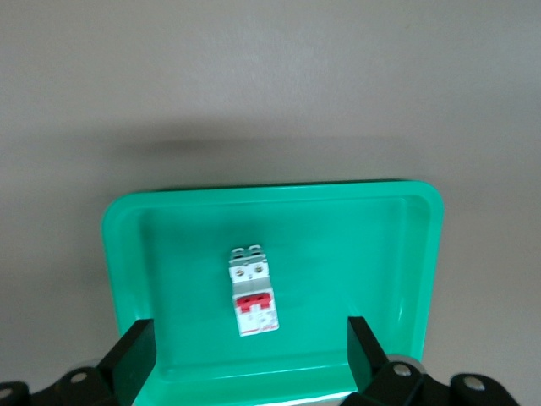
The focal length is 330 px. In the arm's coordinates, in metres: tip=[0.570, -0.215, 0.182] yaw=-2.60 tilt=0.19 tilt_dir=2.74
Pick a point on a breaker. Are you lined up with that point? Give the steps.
Breaker: pixel (252, 292)
Going straight down, the gripper lands at: (239, 216)
Offset right in the picture ~ 0.006 m
Offset up in the picture ~ -0.052 m
Picture right, in the arm's axes = (cos(yaw), sin(yaw)) = (cos(-2.60), sin(-2.60)) = (-0.857, -0.516)
Picture up, in the arm's axes = (-sin(yaw), cos(yaw)) = (0.516, -0.857)
Move = offset right * picture right + offset up * picture up = 0.006 * (-0.857, -0.516) + (-0.052) * (0.516, -0.857) = (-0.032, 0.041) m
New position = tip + move = (0.570, -0.215) + (-0.032, 0.041) = (0.538, -0.174) m
Length of the move = sqrt((-0.032)**2 + 0.041**2) = 0.052 m
Lined up (within 0.02 m)? 0.052 >= 0.02, so no
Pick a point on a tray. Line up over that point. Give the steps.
Tray: pixel (128, 219)
Going straight down, the gripper lands at: (239, 216)
Offset right in the picture ~ -0.104 m
Offset up in the picture ~ 0.008 m
Picture right, in the arm's axes = (cos(yaw), sin(yaw)) = (cos(-2.60), sin(-2.60)) = (-0.857, -0.516)
Picture up, in the arm's axes = (-sin(yaw), cos(yaw)) = (0.516, -0.857)
Move = offset right * picture right + offset up * picture up = -0.104 * (-0.857, -0.516) + 0.008 * (0.516, -0.857) = (0.093, 0.047) m
New position = tip + move = (0.570, -0.215) + (0.093, 0.047) = (0.663, -0.168) m
Length of the move = sqrt(0.093**2 + 0.047**2) = 0.104 m
Lined up already (within 0.02 m)? 0.104 >= 0.02, so no
